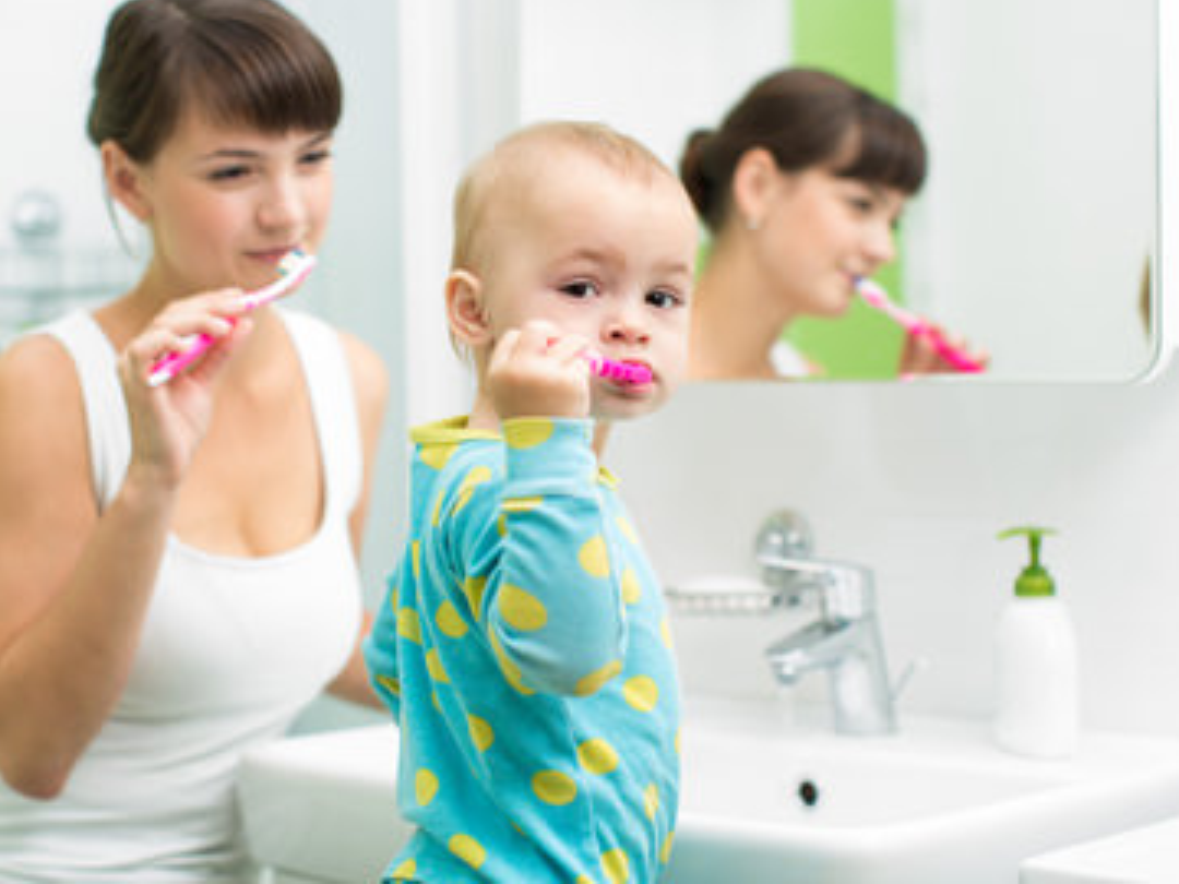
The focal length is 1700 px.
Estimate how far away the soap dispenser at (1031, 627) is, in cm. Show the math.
Edges: (1037, 525), (1037, 758)
True span ≈ 16.7 cm
Span in the image = 758 − 525 = 233 px
Depth = focal length × true span ÷ span in the image = 1700 × 16.7 ÷ 233 = 121.8 cm
